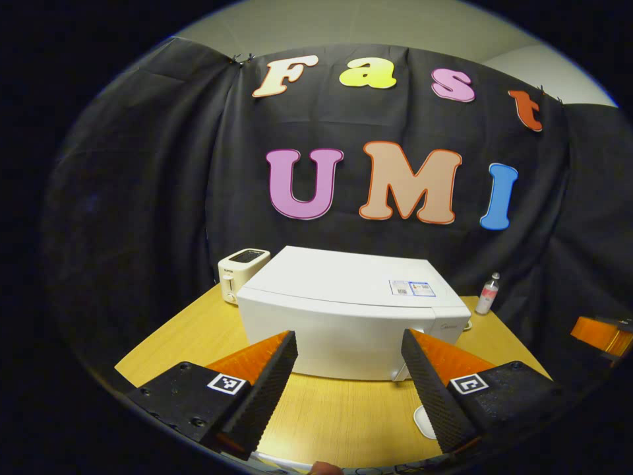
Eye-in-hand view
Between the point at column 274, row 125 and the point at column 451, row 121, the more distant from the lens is the point at column 274, row 125.
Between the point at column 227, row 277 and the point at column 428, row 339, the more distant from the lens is the point at column 227, row 277.
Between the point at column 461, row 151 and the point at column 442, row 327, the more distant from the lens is the point at column 461, row 151.
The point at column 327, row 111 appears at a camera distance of 0.713 m.
